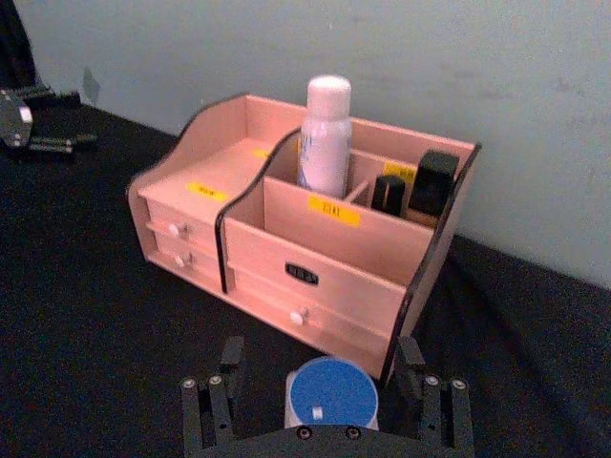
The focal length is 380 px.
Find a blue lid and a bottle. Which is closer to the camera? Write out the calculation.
Blue lid: at (331, 390), depth ≈ 22.6 cm
Bottle: at (326, 128), depth ≈ 30.7 cm
Comparison: 22.6 < 30.7
Answer: blue lid
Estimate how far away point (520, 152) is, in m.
0.393
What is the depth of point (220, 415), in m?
0.120
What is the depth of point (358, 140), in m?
0.402
